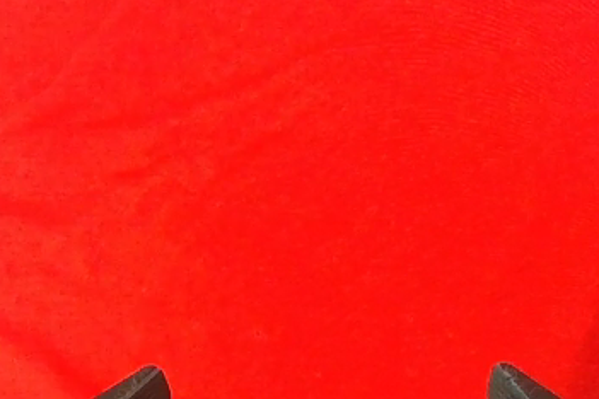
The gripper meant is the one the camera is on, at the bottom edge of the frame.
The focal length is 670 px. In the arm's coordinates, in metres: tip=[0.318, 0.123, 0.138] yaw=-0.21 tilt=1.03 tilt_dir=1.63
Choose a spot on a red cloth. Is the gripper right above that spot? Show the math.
Red cloth: at (318, 149)
Where the gripper would land: (465, 372)
Gap right in the picture ~ -0.062 m
Gap up in the picture ~ 0.097 m
Picture right, in the arm's axes = (cos(yaw), sin(yaw)) = (cos(-0.21), sin(-0.21)) = (0.978, -0.208)
Picture up, in the arm's axes = (-sin(yaw), cos(yaw)) = (0.208, 0.978)
Move = gap right * picture right + gap up * picture up = -0.062 * (0.978, -0.208) + 0.097 * (0.208, 0.978) = (-0.040, 0.108) m
Target = tip + move = (0.318, 0.123) + (-0.040, 0.108) = (0.278, 0.231) m
Distance to move = sqrt((-0.040)**2 + 0.108**2) = 0.115 m
Lined up (within 0.02 m)? 0.115 >= 0.02, so no
